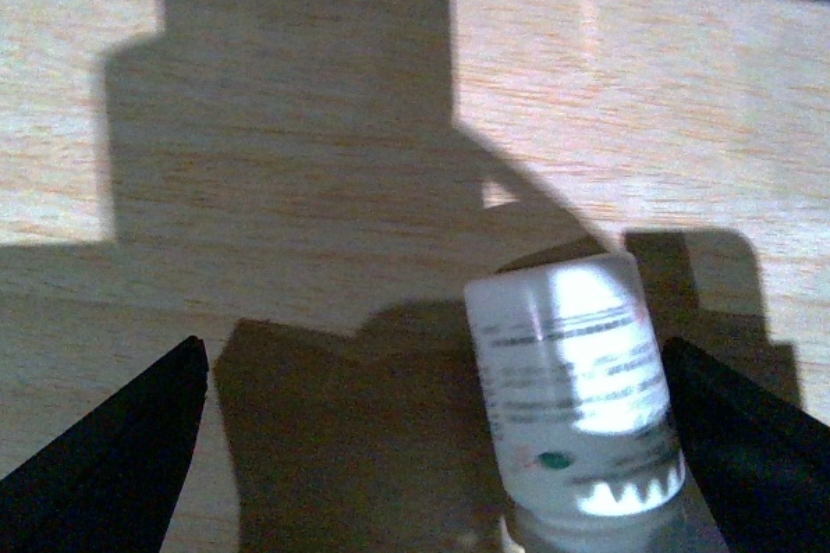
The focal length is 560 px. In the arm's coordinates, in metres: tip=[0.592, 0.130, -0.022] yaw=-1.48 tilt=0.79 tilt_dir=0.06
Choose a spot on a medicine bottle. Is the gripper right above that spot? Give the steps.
Medicine bottle: at (573, 382)
Where the gripper would land: (424, 360)
Offset right in the image ≈ 0.021 m
Offset up in the image ≈ -0.004 m
Image right, in the arm's axes = (cos(yaw), sin(yaw)) = (cos(-1.48), sin(-1.48)) = (0.091, -0.996)
Image up, in the arm's axes = (-sin(yaw), cos(yaw)) = (0.996, 0.091)
Move = offset right × image right + offset up × image up = 0.021 × (0.091, -0.996) + (-0.004) × (0.996, 0.091) = (-0.002, -0.021) m
Target = tip + move = (0.592, 0.130) + (-0.002, -0.021) = (0.590, 0.109) m
Distance to move = √((-0.002)² + (-0.021)²) = 0.021 m
Lined up (within 0.02 m)? 0.021 ≥ 0.02, so no
